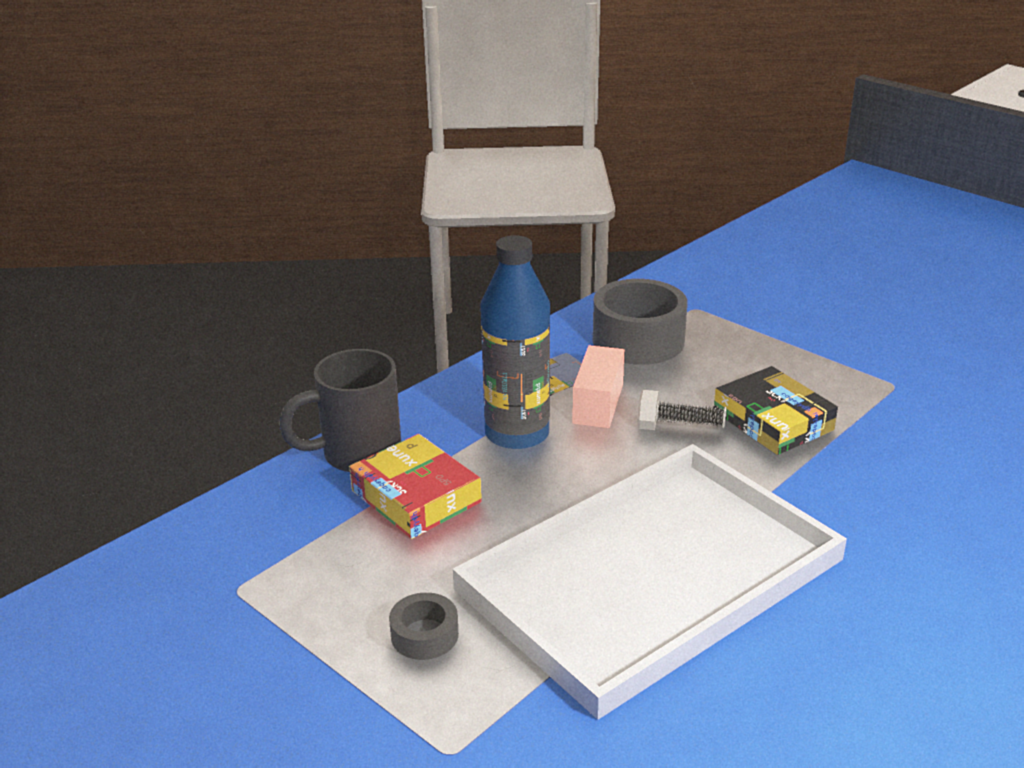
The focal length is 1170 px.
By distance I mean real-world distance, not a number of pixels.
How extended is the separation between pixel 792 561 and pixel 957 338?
424mm

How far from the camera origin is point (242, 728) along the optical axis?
0.786 meters

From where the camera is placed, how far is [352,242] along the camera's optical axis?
11.363ft

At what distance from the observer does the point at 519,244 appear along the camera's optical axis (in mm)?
974

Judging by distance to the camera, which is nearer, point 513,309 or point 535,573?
point 535,573

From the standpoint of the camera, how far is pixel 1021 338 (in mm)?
1206

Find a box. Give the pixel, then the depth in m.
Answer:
(776, 409), 1.050 m

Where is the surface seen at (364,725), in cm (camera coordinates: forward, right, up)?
(78.6, -9.9, -22.9)

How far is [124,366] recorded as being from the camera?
117.52 inches

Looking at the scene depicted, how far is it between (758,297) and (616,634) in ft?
1.828

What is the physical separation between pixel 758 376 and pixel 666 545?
241 millimetres

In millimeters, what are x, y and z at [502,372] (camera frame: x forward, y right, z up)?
(1011, -8, 10)

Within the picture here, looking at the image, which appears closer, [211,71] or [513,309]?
[513,309]

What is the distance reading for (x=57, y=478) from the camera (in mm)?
2584

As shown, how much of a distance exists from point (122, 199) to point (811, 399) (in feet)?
9.021

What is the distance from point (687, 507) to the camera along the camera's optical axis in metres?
0.972

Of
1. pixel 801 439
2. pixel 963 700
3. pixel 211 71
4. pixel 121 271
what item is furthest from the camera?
pixel 121 271

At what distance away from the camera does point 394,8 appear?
3.106 m
